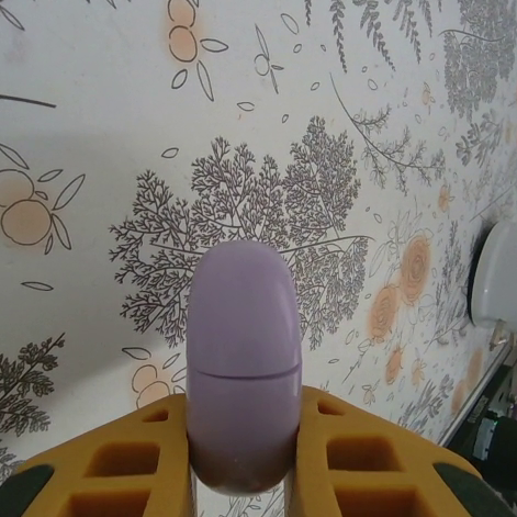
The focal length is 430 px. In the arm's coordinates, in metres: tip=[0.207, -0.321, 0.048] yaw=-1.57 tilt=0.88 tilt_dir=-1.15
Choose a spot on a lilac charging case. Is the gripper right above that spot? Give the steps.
Lilac charging case: pixel (243, 330)
Going straight down, the gripper lands at: (144, 373)
Error right in the image ≈ -0.015 m, after correcting for the viewing angle (in raw pixels, the point is right of the landing spot)
Error up in the image ≈ 0.025 m
Image right, in the arm's axes = (cos(yaw), sin(yaw)) = (cos(-1.57), sin(-1.57)) = (0.001, -1.000)
Image up, in the arm's axes = (-sin(yaw), cos(yaw)) = (1.000, 0.001)
Move = error right × image right + error up × image up = -0.015 × (0.001, -1.000) + 0.025 × (1.000, 0.001) = (0.025, 0.015) m
New position = tip + move = (0.207, -0.321) + (0.025, 0.015) = (0.232, -0.306) m
Distance to move = √(0.025² + 0.015²) = 0.029 m
Lined up (within 0.02 m)? 0.029 ≥ 0.02, so no
